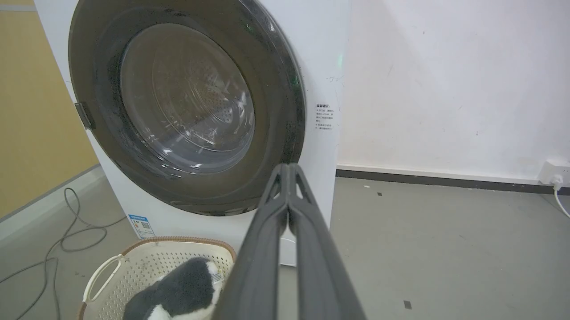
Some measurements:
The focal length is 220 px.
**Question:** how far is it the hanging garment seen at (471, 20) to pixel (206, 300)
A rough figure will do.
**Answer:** No hanging garment in view

**Question:** Find the distance between the washing machine door seen at (276, 89) and the camera. A rough figure will do.
**Answer:** 34 centimeters

